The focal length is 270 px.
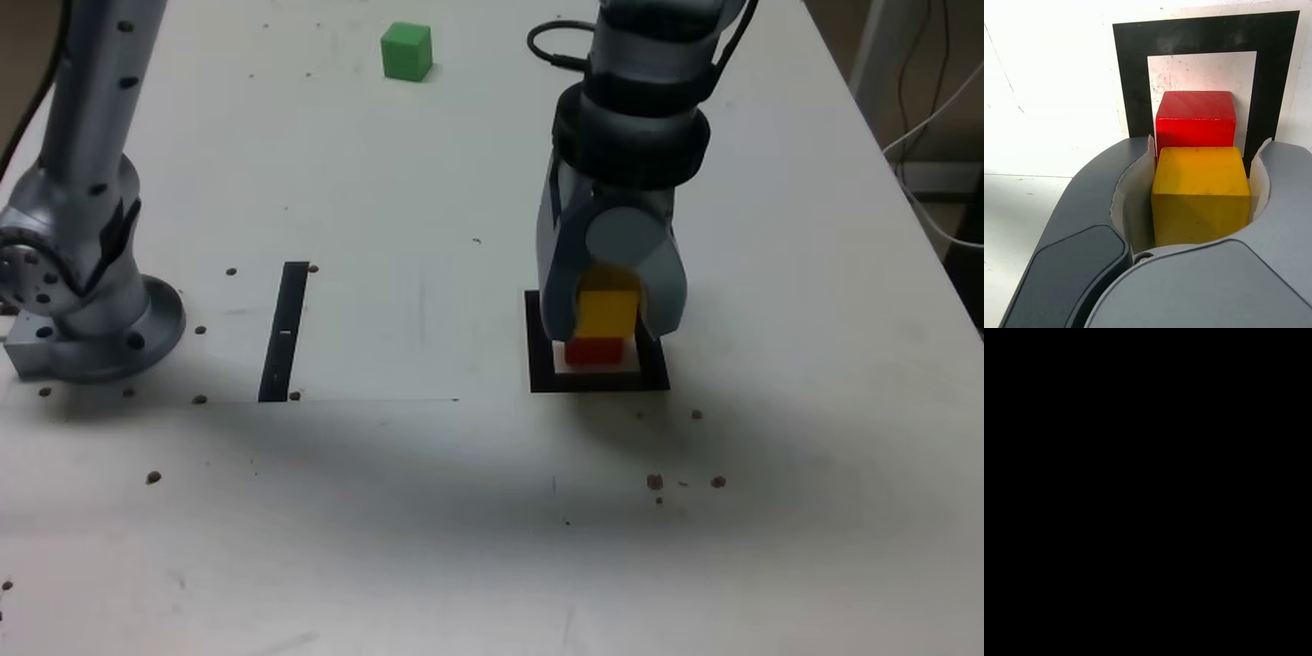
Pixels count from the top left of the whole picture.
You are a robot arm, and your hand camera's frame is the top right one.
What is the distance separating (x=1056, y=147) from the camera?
20.6 cm

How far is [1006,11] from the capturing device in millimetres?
155

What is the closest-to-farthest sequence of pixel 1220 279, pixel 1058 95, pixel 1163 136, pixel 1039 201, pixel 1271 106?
1. pixel 1220 279
2. pixel 1163 136
3. pixel 1271 106
4. pixel 1058 95
5. pixel 1039 201

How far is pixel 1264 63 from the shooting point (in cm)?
14.7

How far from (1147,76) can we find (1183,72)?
0.022 m

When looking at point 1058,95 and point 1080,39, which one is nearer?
point 1080,39

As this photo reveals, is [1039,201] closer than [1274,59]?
No

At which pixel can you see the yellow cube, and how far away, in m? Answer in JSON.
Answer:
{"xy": [1200, 195], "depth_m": 0.107}

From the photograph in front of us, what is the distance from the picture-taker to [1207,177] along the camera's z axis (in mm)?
115

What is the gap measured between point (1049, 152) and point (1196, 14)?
14.3 centimetres

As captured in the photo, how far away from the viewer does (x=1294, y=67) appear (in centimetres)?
14.5

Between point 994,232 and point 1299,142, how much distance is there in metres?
0.302

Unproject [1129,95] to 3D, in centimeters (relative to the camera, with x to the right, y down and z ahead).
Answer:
(-1.2, -4.4, 17.2)

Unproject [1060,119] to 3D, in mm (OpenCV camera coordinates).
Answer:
(-62, -32, 191)

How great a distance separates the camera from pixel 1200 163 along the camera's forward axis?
0.404 ft

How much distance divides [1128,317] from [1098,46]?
14.7 cm

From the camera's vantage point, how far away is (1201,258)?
6.0 cm

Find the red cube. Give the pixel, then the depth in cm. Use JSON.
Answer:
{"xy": [1196, 125], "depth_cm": 13.4}

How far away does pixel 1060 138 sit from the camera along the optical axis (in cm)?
20.1
